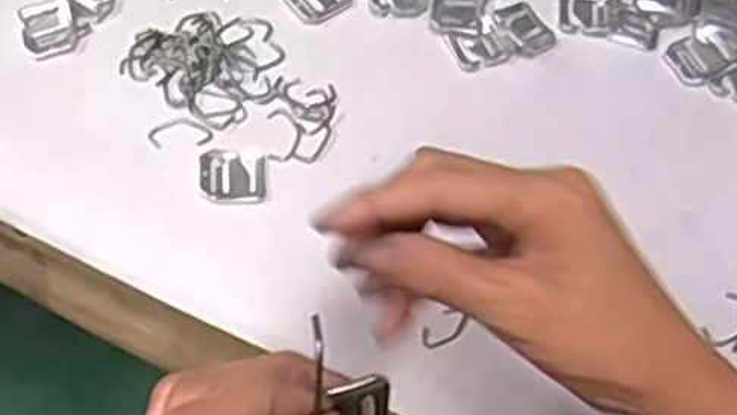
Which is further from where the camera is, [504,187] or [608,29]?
[608,29]

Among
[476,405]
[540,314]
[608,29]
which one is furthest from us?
[608,29]

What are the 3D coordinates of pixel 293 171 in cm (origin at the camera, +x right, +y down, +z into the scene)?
(-4.0, -1.9, 49.8)

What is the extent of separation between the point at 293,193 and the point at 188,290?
0.249ft

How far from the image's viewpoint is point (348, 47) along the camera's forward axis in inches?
21.20

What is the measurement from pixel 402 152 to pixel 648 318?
231mm

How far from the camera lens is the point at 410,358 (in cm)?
44.9

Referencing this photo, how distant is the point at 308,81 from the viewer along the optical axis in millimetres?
524

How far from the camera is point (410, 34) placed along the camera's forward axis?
0.547 metres

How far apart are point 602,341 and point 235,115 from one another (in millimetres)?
275

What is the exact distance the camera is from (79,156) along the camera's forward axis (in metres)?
0.487

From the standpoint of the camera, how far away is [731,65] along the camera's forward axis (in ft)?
1.786

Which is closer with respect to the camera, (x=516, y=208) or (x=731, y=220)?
(x=516, y=208)

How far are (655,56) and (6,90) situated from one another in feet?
1.210

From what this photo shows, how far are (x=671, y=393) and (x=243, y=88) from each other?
0.300m

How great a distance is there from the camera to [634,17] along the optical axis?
1.840 feet

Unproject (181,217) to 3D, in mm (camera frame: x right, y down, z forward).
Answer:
(-96, 5, 475)

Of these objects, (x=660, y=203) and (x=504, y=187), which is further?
(x=660, y=203)

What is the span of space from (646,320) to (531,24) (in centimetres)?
29.5

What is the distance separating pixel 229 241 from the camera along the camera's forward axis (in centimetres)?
47.0

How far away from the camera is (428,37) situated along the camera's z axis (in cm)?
54.6

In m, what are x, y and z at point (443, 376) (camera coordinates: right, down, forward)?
(0.035, 0.080, 0.450)

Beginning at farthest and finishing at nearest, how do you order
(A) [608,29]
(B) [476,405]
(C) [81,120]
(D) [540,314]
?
(A) [608,29]
(C) [81,120]
(B) [476,405]
(D) [540,314]
